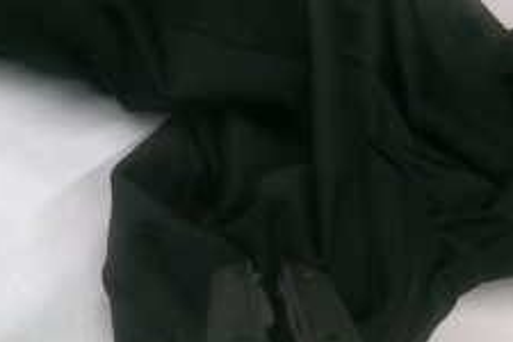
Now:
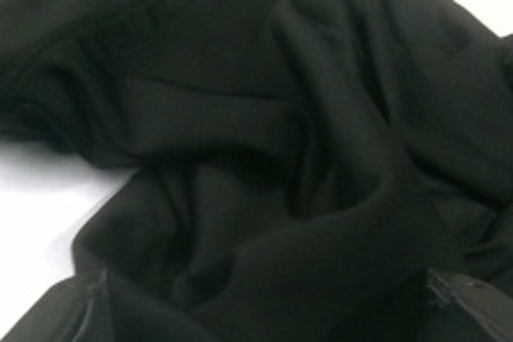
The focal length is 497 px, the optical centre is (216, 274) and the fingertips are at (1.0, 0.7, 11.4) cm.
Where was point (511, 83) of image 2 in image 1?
out of view
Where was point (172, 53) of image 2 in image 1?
[212, 7]
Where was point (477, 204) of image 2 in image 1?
[481, 177]
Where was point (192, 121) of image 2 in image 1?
[227, 74]
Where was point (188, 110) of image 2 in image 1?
[223, 63]
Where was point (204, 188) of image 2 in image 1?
[232, 137]
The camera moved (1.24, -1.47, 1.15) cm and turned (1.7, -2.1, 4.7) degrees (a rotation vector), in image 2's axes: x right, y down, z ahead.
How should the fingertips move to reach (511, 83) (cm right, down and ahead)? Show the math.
Same point in image 1: out of view, so can't triangulate
Depth by eye ≈ 20.9 cm
Right of the camera = (x − centre x) × depth / focal length = (511 − 216) × 20.9 / 497 = 12.4 cm
Down from the camera = (y − centre y) × depth / focal length = (83 − 274) × 20.9 / 497 = -8.0 cm
From the fingertips = (right, down, depth) − fingertips = (12.4, -8.0, 20.9) − (1.0, 0.7, 11.4) = (11.4, -8.7, 9.5) cm
If I closed now, would that point be between the fingertips? no
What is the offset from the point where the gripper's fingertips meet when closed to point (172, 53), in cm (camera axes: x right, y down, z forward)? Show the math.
Same point in image 1: (212, 7)
Lens distortion: small
With the camera's turn undone = (212, 7) rotated by (-1.7, 2.1, -4.7) degrees = (209, 26)
Shift in x = 209 − 172 = 37 px
Pixels from centre = 209 − 216 = -7 px
Depth = (focal length × move right − pixels from centre × move ahead) / shift = (497 × 1.24 − (-7) × 1.15) / 37 = (616.28 − (-8.05)) / 37 = 624.33 / 37 = 16.9 cm
Right of the camera = (x − centre x) × depth / focal length = (172 − 216) × 16.9 / 497 = -1.5 cm
Down from the camera = (y − centre y) × depth / focal length = (53 − 274) × 16.9 / 497 = -7.5 cm
From the fingertips = (right, down, depth) − fingertips = (-1.5, -7.5, 16.9) − (1.0, 0.7, 11.4) = (-2.5, -8.2, 5.5) cm
If I closed now, would that point be between the fingertips? no
